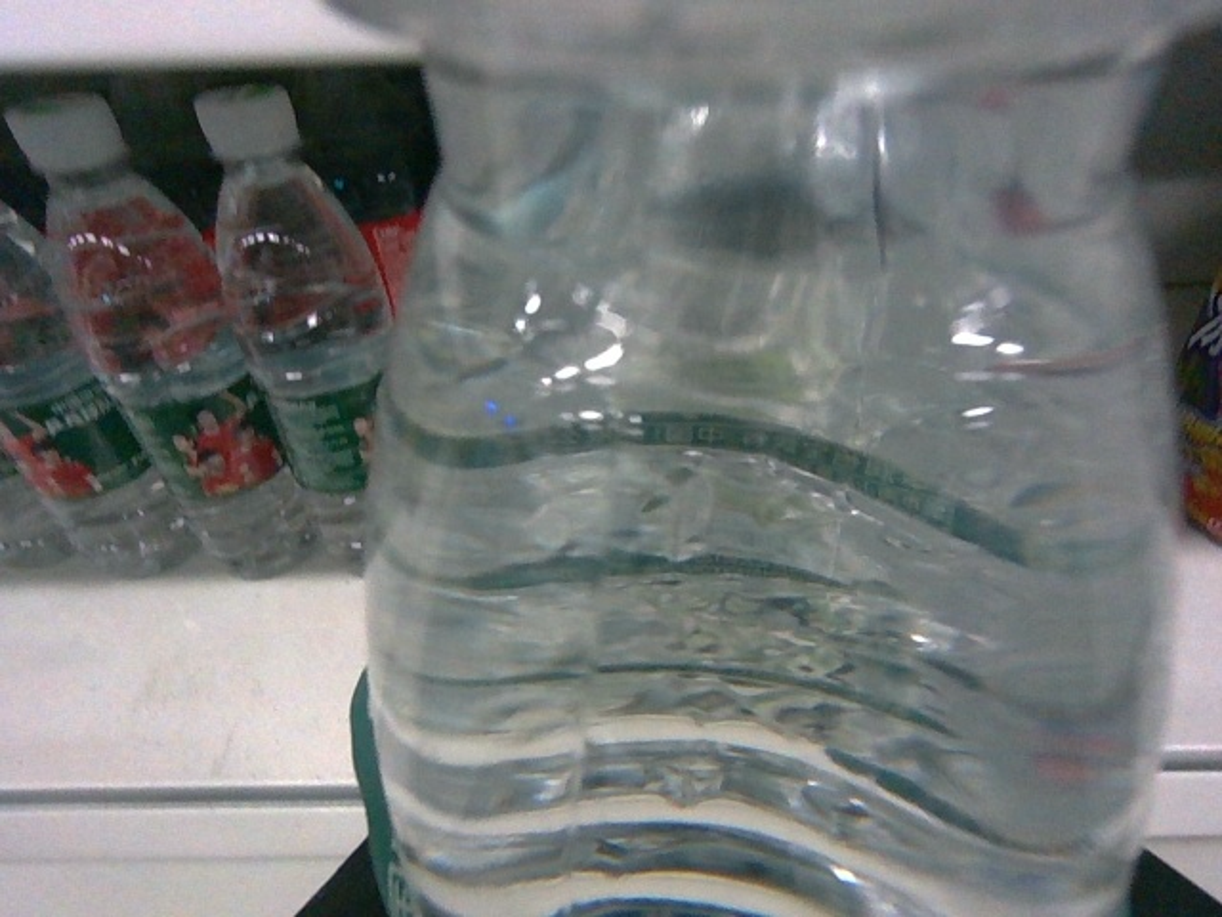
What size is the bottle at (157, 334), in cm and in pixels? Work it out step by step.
Real span: about 21.8 cm
Edge pixels: (66, 95), (251, 577)
Span in pixels = sqrt((251 - 66)^2 + (577 - 95)^2) = 516 px
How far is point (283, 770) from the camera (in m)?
0.310
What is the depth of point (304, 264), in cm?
28.9
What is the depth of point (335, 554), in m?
0.379
